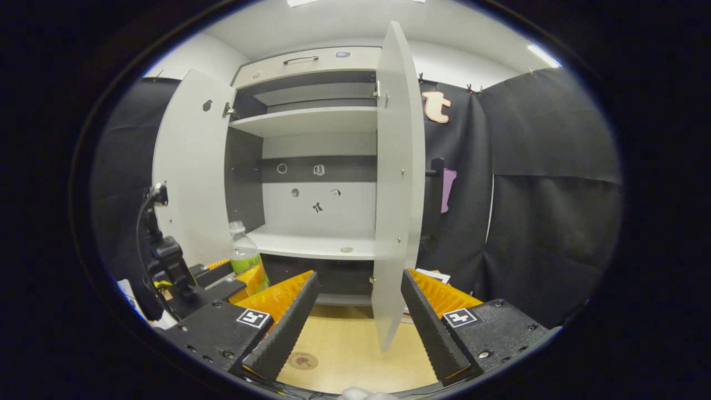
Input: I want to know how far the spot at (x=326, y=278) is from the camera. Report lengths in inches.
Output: 24.7
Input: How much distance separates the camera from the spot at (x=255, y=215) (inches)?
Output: 23.6
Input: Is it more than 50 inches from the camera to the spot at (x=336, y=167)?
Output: no
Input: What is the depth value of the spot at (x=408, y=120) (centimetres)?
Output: 17.8
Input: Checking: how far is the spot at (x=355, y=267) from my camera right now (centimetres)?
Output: 67.6
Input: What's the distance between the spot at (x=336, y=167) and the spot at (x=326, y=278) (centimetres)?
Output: 47.4
